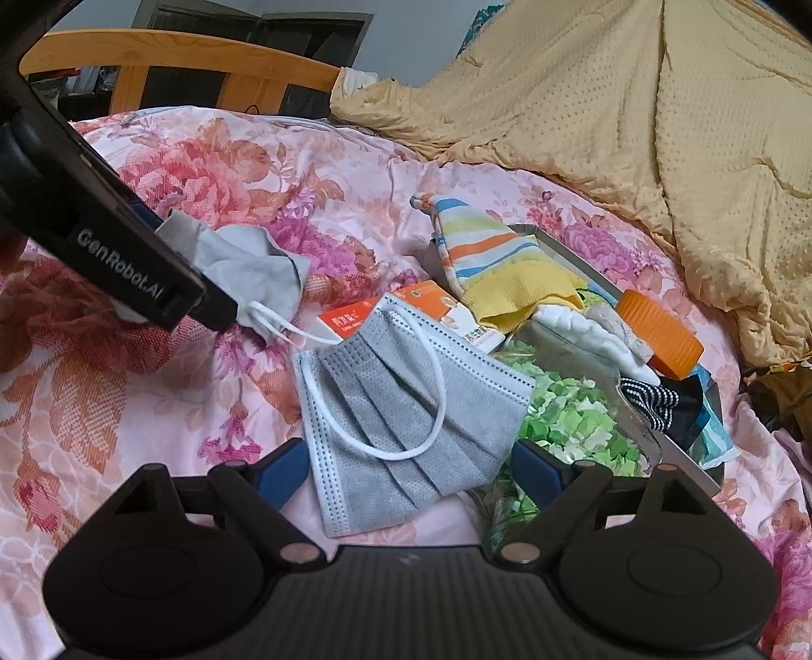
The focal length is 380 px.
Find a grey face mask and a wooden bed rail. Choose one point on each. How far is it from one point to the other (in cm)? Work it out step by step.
Grey face mask: at (410, 416), depth ~ 15.0 cm
Wooden bed rail: at (260, 74), depth ~ 45.5 cm
Difference across the image ~ 53.8 cm
Depth difference = 45.5 - 15.0 = 30.5 cm
Total distance = sqrt(difference across the image**2 + depth difference**2) = sqrt(53.8**2 + 30.5**2) = 61.8 cm
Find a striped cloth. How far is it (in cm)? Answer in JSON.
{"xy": [497, 271], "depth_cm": 28.1}
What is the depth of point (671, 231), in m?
0.50
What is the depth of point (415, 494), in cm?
15.3
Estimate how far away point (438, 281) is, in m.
0.33
